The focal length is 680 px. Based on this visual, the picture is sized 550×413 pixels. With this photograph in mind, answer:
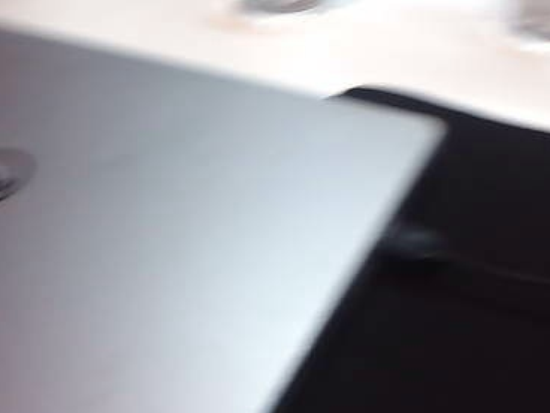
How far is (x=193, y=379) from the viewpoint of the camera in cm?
20.5

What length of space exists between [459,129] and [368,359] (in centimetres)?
13.8

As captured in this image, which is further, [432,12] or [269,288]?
[432,12]

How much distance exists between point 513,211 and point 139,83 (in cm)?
18.8

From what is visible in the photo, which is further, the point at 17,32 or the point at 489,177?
the point at 17,32

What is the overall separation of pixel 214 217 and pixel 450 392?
0.346 feet

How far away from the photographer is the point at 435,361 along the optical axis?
0.22 m

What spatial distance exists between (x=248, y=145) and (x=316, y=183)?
0.04 meters

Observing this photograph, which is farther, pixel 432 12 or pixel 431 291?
pixel 432 12

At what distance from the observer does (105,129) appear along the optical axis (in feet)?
1.02

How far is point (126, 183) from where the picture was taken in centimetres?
27.9

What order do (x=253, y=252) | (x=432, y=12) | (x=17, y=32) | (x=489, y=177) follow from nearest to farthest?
1. (x=253, y=252)
2. (x=489, y=177)
3. (x=17, y=32)
4. (x=432, y=12)

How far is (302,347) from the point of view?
0.21 meters

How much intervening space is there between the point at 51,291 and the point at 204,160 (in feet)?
0.27

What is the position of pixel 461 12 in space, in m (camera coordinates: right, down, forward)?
(0.118, -0.123, 0.420)

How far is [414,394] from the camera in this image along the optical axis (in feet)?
0.70

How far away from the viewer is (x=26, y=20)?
461 millimetres

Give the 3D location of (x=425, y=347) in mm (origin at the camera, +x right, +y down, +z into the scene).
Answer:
(50, 47, 225)

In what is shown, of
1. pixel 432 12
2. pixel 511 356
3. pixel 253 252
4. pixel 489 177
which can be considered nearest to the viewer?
pixel 511 356

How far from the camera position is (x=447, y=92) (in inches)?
13.88

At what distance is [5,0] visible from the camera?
487 millimetres

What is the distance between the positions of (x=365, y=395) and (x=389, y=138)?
11.5cm

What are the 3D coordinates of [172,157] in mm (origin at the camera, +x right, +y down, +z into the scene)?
(-43, -20, 289)
